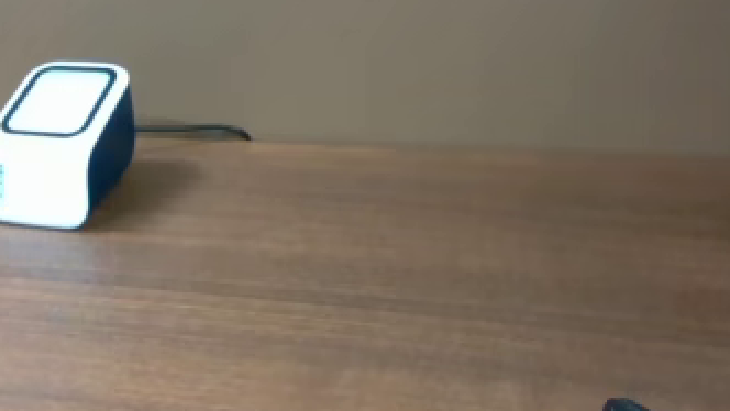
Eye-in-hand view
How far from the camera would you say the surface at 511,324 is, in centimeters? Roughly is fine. 42 cm.
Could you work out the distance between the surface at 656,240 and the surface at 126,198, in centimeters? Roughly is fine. 37 cm.
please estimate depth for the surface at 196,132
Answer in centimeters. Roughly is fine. 63 cm.
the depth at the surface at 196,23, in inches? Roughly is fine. 23 in.
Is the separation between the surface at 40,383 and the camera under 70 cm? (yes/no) Yes.
